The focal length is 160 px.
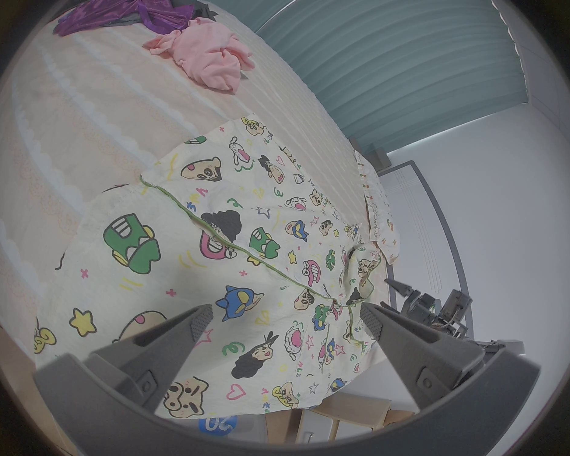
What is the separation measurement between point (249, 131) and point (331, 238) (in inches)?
11.06

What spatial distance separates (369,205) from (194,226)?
2.724ft

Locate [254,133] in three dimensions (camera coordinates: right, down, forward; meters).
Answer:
(-0.055, -0.167, 0.252)

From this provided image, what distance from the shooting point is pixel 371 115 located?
3.876 feet

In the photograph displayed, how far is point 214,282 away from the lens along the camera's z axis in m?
0.139

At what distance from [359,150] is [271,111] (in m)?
1.438

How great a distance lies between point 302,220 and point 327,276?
12.3 cm

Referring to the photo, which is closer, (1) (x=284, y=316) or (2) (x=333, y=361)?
(1) (x=284, y=316)

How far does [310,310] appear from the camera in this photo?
237 millimetres

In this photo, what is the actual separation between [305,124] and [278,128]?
219 millimetres

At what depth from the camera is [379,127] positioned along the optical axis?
126.7cm

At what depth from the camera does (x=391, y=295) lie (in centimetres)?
78.2

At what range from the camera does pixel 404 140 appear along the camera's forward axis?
50.14 inches

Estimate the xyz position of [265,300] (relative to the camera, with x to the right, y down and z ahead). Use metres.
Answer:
(-0.024, 0.087, 0.178)

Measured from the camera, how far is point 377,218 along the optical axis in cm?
70.7

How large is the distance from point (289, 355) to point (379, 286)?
2.026ft

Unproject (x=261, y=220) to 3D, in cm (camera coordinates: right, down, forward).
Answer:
(-3.2, -1.0, 21.0)

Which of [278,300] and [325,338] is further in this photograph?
[325,338]

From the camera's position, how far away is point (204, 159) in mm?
171

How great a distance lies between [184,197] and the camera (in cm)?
13.9

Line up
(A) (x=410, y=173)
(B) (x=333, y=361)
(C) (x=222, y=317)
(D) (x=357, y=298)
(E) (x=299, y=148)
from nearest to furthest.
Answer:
(C) (x=222, y=317) < (B) (x=333, y=361) < (D) (x=357, y=298) < (E) (x=299, y=148) < (A) (x=410, y=173)

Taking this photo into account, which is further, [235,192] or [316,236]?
[316,236]

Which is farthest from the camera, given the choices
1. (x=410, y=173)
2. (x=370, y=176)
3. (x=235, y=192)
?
(x=410, y=173)
